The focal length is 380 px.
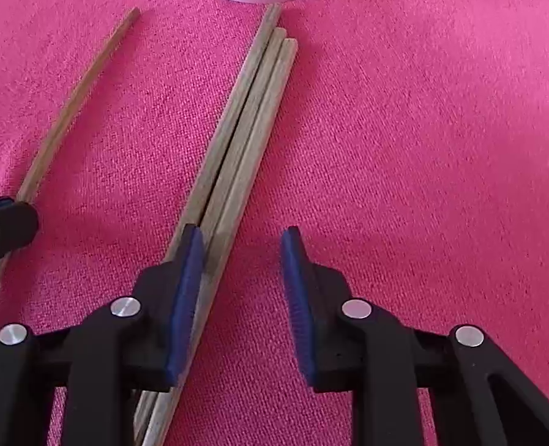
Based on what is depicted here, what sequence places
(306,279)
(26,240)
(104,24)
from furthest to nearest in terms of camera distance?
(104,24)
(26,240)
(306,279)

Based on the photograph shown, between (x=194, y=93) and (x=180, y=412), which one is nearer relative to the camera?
(x=180, y=412)

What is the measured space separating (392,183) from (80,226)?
0.402 ft

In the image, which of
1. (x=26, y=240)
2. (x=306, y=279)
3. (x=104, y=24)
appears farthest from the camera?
(x=104, y=24)

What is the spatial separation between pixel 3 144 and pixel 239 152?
0.12 metres

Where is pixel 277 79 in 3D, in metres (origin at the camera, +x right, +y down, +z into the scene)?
(0.002, -0.059, 0.150)

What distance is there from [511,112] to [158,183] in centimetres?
15.9

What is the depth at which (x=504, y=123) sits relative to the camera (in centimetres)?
14.5

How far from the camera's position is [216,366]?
4.86 inches

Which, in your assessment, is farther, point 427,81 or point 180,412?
point 427,81

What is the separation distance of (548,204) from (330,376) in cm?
12.7

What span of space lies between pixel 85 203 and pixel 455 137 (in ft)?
0.51

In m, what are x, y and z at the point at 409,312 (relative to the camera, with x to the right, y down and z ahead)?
(0.047, 0.033, 0.126)

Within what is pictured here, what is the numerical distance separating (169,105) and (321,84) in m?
0.07

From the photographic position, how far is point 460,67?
153 mm

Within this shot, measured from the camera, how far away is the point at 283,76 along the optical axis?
0.495 feet

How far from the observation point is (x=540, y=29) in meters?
0.16

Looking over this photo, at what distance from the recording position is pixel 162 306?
0.284 feet

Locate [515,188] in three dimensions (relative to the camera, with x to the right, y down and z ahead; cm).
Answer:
(10.2, -0.9, 13.7)

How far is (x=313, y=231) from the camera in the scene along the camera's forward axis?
0.14m

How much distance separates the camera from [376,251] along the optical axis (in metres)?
0.13

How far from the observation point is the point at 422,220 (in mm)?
135

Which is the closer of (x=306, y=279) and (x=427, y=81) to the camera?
(x=306, y=279)
